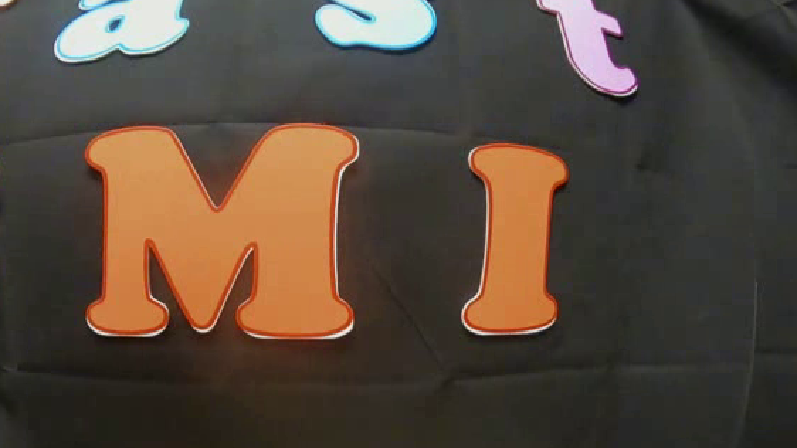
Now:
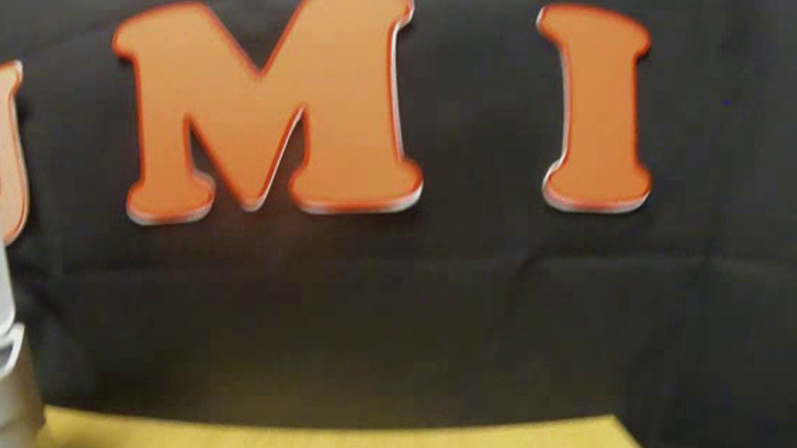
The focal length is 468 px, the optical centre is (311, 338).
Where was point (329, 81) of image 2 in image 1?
[279, 221]
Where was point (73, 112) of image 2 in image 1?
[42, 210]
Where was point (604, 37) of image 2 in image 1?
[527, 172]
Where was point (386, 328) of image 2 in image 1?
[316, 439]
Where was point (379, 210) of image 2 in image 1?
[316, 338]
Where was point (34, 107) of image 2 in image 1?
[5, 202]
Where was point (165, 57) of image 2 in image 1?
[132, 179]
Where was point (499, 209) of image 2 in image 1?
[423, 336]
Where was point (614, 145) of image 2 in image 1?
[527, 275]
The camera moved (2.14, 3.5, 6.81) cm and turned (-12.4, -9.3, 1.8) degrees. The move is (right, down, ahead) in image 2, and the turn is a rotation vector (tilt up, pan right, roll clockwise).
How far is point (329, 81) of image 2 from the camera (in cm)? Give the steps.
Same point in image 1: (279, 221)
Lens distortion: too large to triangulate
Depth by eye ≈ 46.4 cm
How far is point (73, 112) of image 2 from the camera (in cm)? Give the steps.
Same point in image 1: (42, 210)
Lens distortion: too large to triangulate
Depth by eye ≈ 50.3 cm
